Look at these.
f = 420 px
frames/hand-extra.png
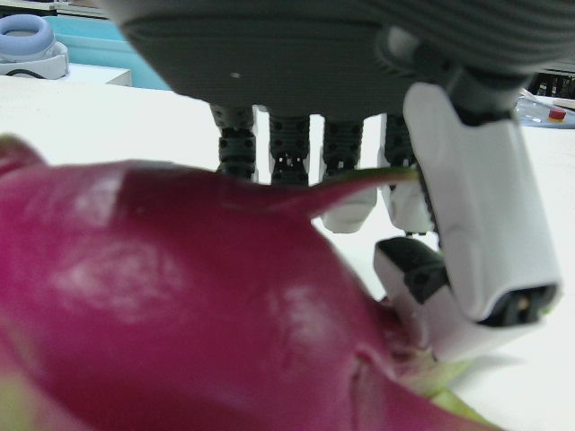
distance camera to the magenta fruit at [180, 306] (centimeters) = 8.6
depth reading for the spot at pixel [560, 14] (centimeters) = 6.1
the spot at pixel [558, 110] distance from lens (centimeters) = 83.6
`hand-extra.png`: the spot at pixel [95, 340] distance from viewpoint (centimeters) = 8.2
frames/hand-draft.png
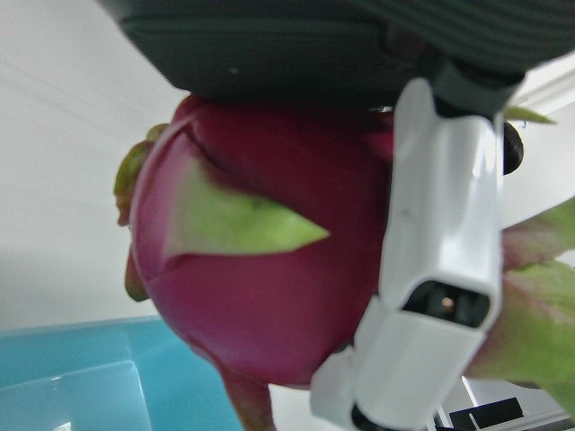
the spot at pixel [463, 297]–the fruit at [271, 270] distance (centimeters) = 4.2
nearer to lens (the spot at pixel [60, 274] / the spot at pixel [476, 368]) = spot at pixel [476, 368]
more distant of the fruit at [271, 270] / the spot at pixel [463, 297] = fruit at [271, 270]
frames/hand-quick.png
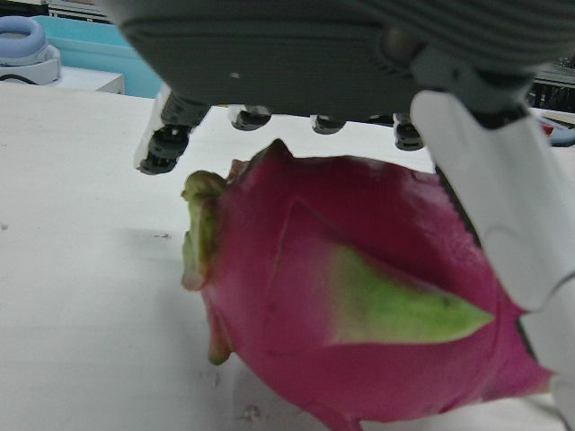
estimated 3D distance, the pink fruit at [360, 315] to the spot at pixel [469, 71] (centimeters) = 6.5
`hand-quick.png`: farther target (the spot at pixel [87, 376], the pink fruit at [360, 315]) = spot at pixel [87, 376]
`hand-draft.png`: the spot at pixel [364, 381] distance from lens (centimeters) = 8.2
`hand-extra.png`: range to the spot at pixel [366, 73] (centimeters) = 8.8
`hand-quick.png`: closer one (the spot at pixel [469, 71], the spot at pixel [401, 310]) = spot at pixel [469, 71]
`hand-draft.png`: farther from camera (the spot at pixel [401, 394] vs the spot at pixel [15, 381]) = spot at pixel [15, 381]
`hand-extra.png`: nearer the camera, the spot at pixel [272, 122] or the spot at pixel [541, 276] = spot at pixel [541, 276]
